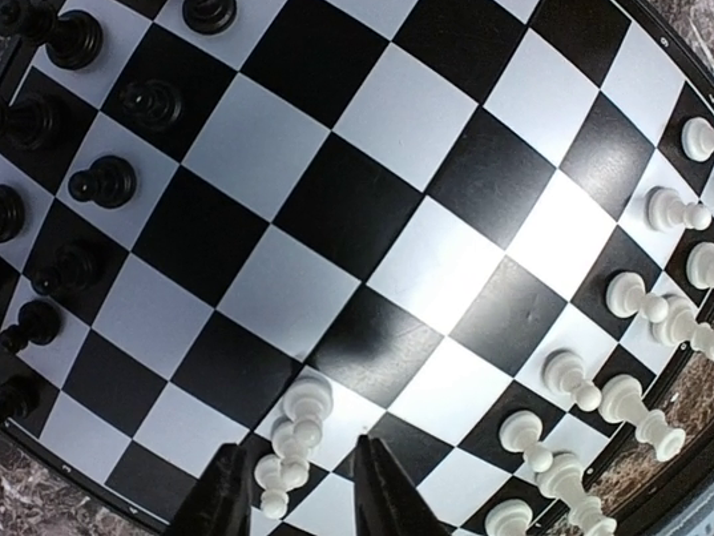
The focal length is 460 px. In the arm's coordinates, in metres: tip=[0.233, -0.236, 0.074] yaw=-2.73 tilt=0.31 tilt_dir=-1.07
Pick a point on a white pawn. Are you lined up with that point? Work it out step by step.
White pawn: pixel (520, 432)
Where the gripper would land: (305, 375)
Offset right in the image ≈ 0.074 m
Offset up in the image ≈ -0.025 m
Image right, in the arm's axes = (cos(yaw), sin(yaw)) = (cos(-2.73), sin(-2.73)) = (-0.916, -0.400)
Image up, in the arm's axes = (-sin(yaw), cos(yaw)) = (0.400, -0.916)
Move = offset right · image right + offset up · image up = 0.074 · (-0.916, -0.400) + (-0.025) · (0.400, -0.916) = (-0.078, -0.007) m
New position = tip + move = (0.233, -0.236) + (-0.078, -0.007) = (0.155, -0.243) m
Distance to move = √((-0.078)² + (-0.007)²) = 0.078 m
Lined up (within 0.02 m)? 0.078 ≥ 0.02, so no
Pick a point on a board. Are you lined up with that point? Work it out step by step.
Board: pixel (390, 202)
Where the gripper would land: (305, 375)
Offset right in the image ≈ 0.025 m
Offset up in the image ≈ 0.053 m
Image right, in the arm's axes = (cos(yaw), sin(yaw)) = (cos(-2.73), sin(-2.73)) = (-0.916, -0.400)
Image up, in the arm's axes = (-sin(yaw), cos(yaw)) = (0.400, -0.916)
Move = offset right · image right + offset up · image up = 0.025 · (-0.916, -0.400) + 0.053 · (0.400, -0.916) = (-0.002, -0.059) m
New position = tip + move = (0.233, -0.236) + (-0.002, -0.059) = (0.231, -0.295) m
Distance to move = √((-0.002)² + (-0.059)²) = 0.059 m
Lined up (within 0.02 m)? 0.059 ≥ 0.02, so no
